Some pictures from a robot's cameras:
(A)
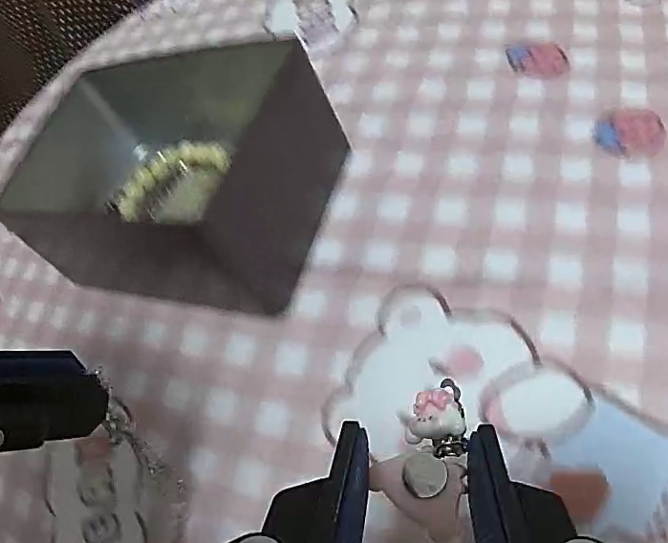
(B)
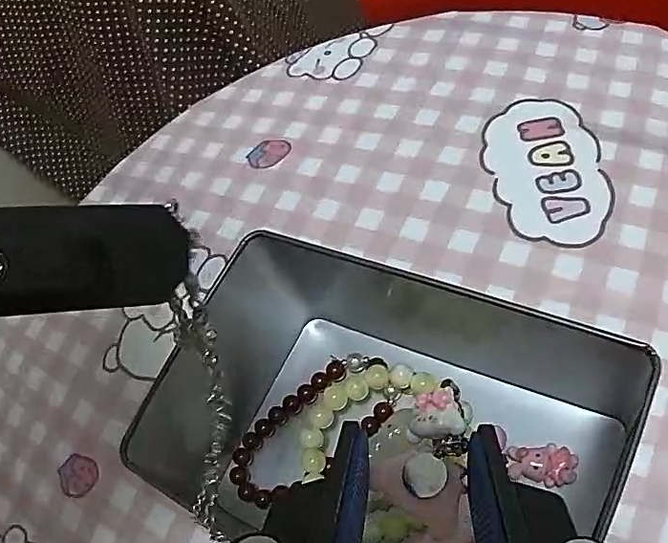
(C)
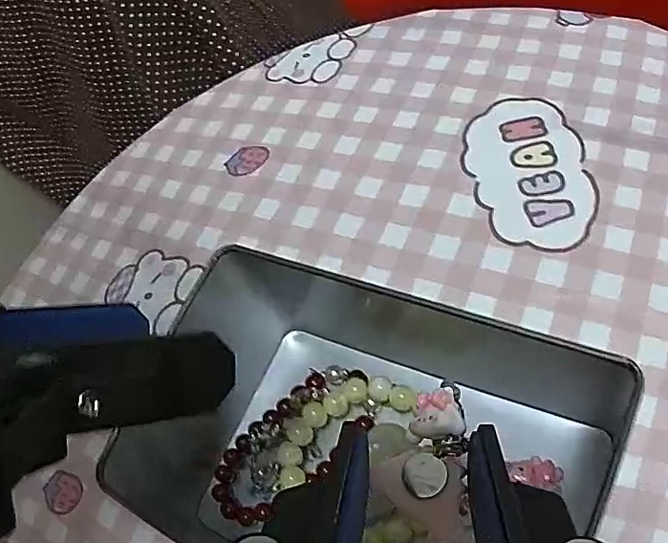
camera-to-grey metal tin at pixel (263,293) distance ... 22 cm.
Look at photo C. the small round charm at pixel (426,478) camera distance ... 20 cm.
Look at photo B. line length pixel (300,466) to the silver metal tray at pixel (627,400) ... 12 cm.
